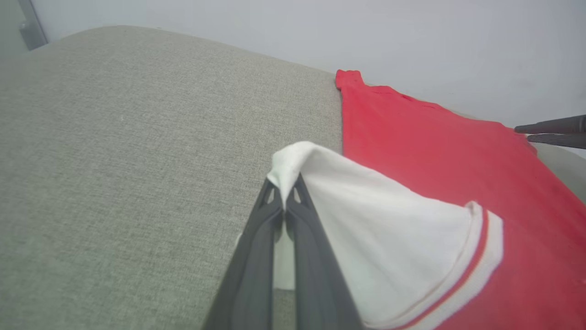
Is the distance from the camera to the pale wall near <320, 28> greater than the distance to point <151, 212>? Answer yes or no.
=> Yes
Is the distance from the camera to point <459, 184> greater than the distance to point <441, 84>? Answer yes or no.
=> No
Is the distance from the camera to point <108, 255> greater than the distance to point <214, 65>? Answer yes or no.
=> No
